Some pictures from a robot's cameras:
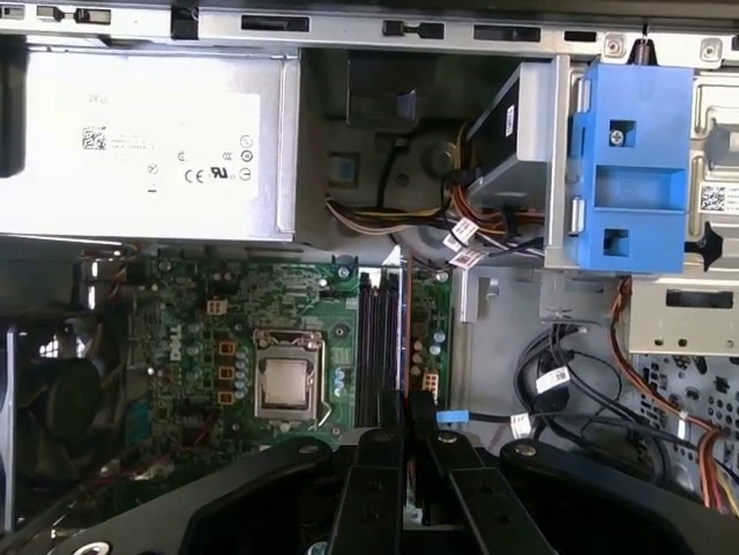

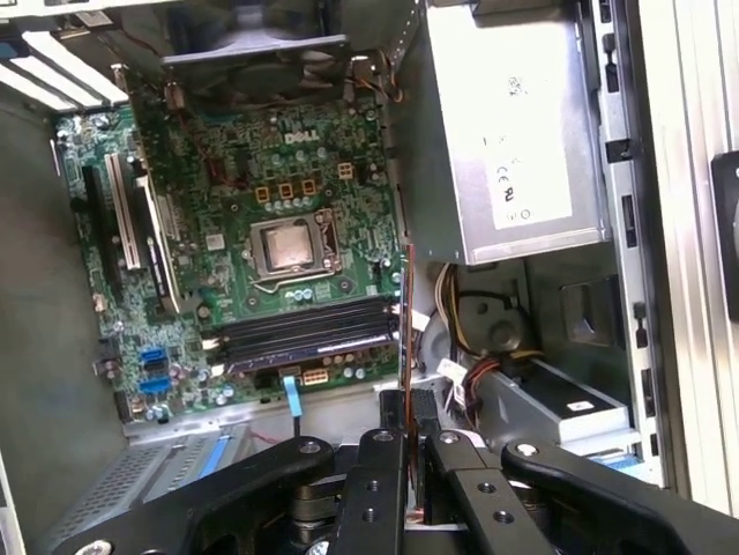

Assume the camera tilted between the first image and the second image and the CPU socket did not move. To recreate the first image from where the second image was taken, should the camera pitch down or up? up
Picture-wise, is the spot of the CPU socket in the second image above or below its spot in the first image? above
